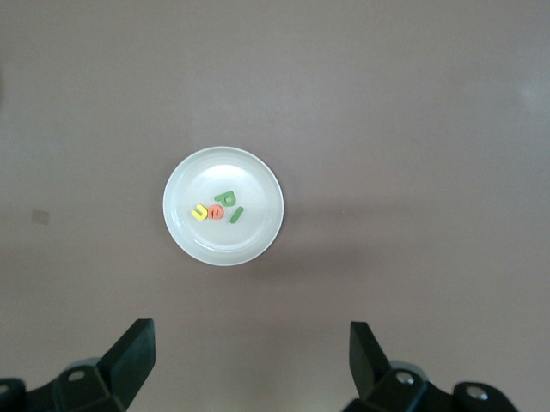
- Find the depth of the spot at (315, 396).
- Approx. 0.617 meters
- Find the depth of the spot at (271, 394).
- Approx. 0.619 meters
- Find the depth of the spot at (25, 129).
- Approx. 0.552 meters
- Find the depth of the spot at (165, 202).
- Approx. 0.544 meters
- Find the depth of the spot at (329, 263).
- Approx. 0.584 meters
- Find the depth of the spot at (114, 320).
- Approx. 0.606 meters
